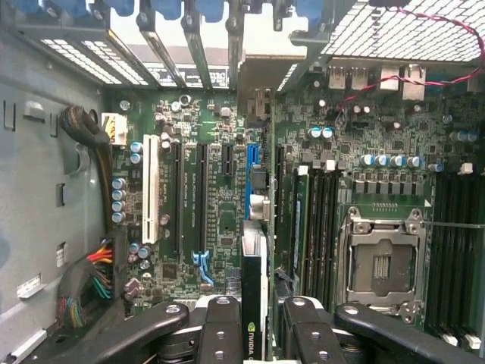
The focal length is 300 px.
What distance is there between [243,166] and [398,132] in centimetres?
13.4

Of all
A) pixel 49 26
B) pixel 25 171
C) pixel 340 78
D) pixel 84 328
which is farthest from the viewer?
pixel 340 78

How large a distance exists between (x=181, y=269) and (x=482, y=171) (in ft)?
0.86

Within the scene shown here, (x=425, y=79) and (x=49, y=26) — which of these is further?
(x=425, y=79)

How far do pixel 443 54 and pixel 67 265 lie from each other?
0.29 m

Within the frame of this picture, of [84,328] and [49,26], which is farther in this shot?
[84,328]

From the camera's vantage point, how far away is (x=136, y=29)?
0.14m

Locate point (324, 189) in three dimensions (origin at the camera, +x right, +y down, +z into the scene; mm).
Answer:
(68, 3, 247)

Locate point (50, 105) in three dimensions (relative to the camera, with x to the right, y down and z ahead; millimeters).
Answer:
(-112, -47, 173)

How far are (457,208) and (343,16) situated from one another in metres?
0.20

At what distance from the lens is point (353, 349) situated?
0.09m

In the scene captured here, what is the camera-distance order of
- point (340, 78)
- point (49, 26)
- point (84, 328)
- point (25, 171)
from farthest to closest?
point (340, 78), point (84, 328), point (25, 171), point (49, 26)

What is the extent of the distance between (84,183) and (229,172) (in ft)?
0.35

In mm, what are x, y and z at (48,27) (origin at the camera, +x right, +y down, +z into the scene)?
(-88, -72, 134)

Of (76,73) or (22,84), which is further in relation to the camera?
(76,73)

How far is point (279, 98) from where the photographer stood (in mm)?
247

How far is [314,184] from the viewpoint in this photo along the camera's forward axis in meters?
0.25

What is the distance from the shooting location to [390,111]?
24.9 cm

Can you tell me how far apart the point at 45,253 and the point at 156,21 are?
0.14 metres

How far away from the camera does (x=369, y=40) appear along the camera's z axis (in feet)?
0.60

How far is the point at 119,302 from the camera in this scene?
225 millimetres

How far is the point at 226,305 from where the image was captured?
106 millimetres

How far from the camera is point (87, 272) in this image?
19.5cm
